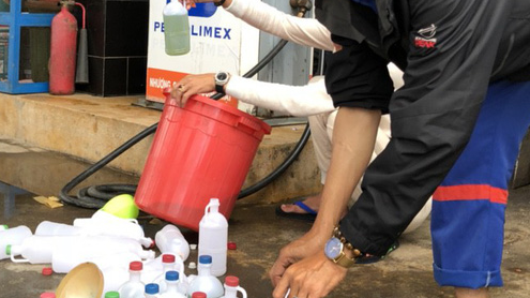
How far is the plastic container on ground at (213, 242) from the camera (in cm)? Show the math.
Endpoints: (213, 198), (213, 275)
Actual span ~ 31.9 cm
Span in the image = 275 - 198 = 77 px
Focal length ~ 820 px
Depth = focal length * actual span / span in the image = 820 * 31.9 / 77 = 339.7 cm
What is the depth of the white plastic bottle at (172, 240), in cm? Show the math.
Endpoints: (165, 225), (186, 260)
Actual span ~ 18.1 cm
Span in the image = sqrt((186 - 165)**2 + (260 - 225)**2) = 41 px
Depth = focal length * actual span / span in the image = 820 * 18.1 / 41 = 362.0 cm
